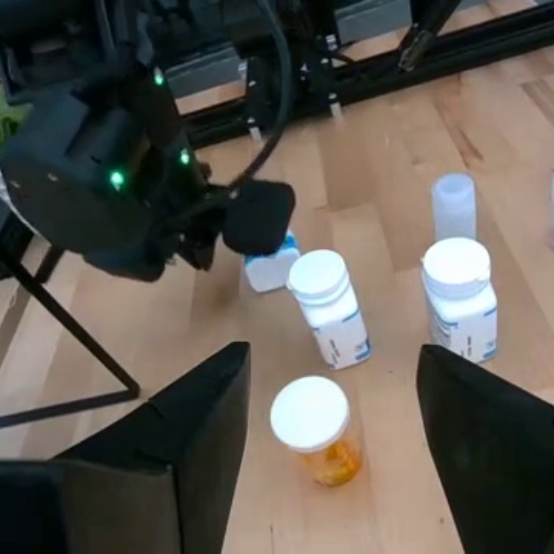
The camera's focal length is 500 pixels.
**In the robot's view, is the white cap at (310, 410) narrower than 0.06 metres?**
yes

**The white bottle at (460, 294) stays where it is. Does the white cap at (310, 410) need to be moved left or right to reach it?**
right

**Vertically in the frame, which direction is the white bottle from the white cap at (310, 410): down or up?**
up

